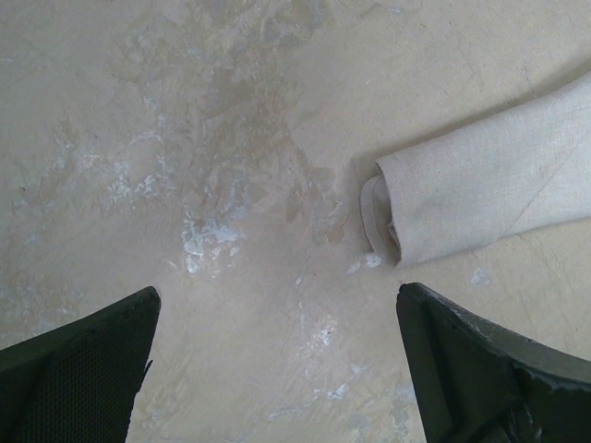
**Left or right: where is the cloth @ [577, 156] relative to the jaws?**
right

